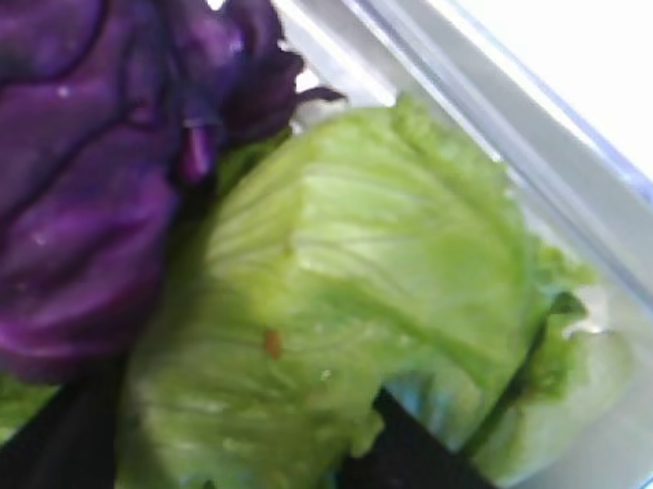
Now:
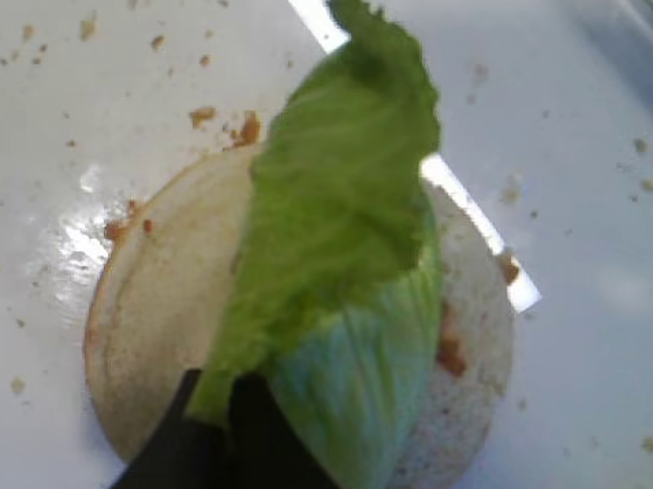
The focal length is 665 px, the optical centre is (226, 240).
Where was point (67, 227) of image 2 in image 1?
out of view
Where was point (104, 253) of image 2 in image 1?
out of view
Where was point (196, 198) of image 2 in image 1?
out of view
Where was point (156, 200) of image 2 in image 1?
out of view
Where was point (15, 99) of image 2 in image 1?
out of view
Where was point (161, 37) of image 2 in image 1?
out of view
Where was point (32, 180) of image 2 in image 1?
out of view
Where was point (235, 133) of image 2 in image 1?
out of view
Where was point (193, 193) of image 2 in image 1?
out of view
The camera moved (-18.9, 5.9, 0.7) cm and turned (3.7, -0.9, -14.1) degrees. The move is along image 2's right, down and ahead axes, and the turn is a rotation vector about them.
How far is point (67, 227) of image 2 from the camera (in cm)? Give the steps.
Same point in image 1: out of view, so can't triangulate
Depth by eye ≈ 16.2 cm
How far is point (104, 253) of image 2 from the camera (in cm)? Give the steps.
Same point in image 1: out of view, so can't triangulate
Depth by eye ≈ 16.2 cm
